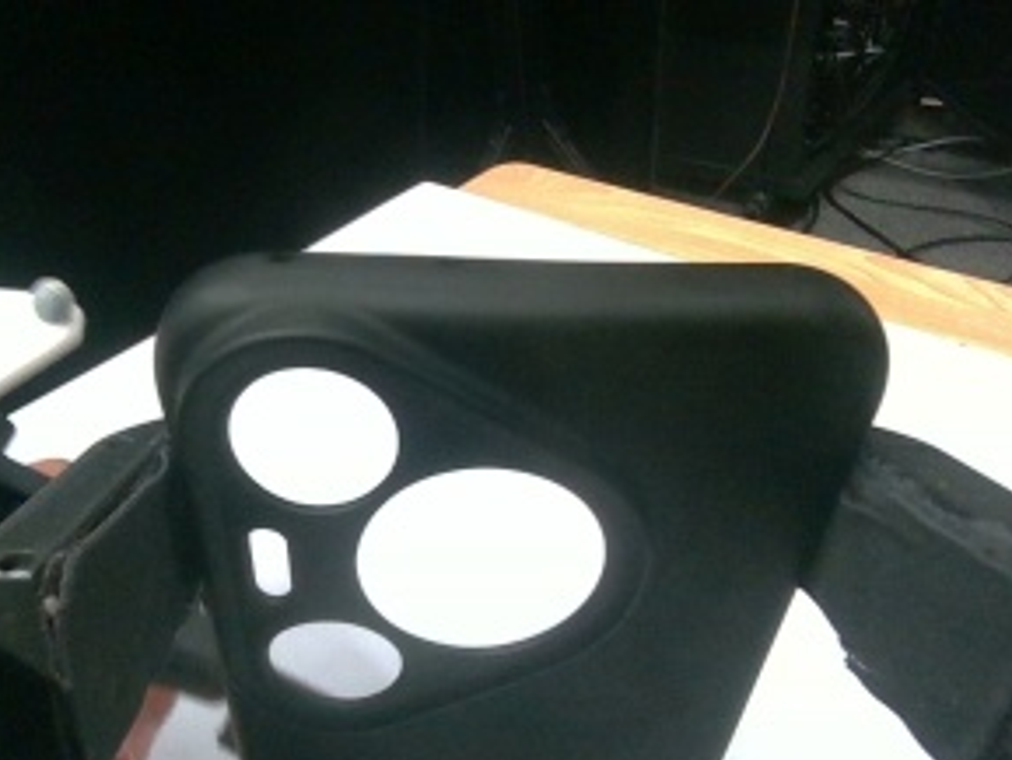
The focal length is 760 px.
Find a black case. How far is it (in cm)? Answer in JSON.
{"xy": [667, 387], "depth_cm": 7.7}
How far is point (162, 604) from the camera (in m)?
0.09
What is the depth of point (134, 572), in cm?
7.9
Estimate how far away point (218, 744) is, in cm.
28.3
